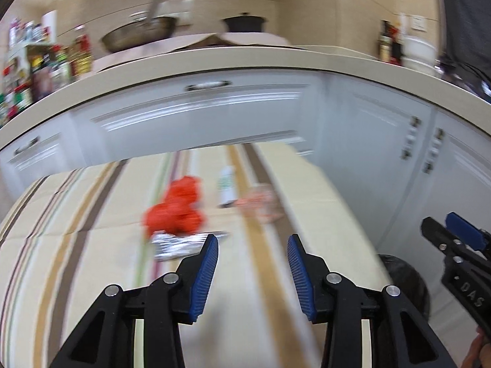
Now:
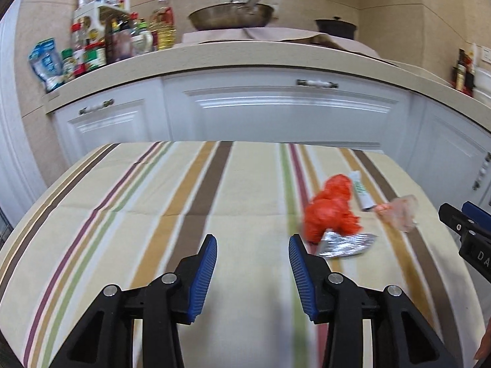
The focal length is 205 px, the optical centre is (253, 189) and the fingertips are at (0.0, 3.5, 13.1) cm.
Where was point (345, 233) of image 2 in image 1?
[183, 233]
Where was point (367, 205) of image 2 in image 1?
[225, 201]
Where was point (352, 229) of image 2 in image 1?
[191, 228]
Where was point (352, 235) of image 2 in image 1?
[193, 234]
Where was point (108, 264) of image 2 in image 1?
[33, 278]
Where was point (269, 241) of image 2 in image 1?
[126, 247]
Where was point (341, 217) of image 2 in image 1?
[176, 218]
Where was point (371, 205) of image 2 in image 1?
[231, 200]
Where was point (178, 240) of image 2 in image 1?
[72, 252]
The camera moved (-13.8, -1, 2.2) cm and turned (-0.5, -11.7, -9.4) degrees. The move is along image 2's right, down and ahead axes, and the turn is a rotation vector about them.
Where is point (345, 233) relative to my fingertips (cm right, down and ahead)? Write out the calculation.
Match in image 1: (183, 233)
Lens distortion: too large to triangulate
Depth: about 20.6 cm
Right of the camera: about 10.2 cm
Down from the camera: about 4.8 cm
From the fingertips = (right, down, depth) - fingertips = (10.2, 4.8, 20.6) - (0.0, 3.5, 13.1) = (10.2, 1.3, 7.5) cm
Between the fingers? no
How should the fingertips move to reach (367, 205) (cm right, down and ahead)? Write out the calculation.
Match in image 1: (225, 201)
Lens distortion: too large to triangulate
Depth: about 24.7 cm
Right of the camera: about 15.5 cm
Down from the camera: about 2.2 cm
From the fingertips = (right, down, depth) - fingertips = (15.5, 2.2, 24.7) - (0.0, 3.5, 13.1) = (15.5, -1.3, 11.6) cm
Between the fingers? no
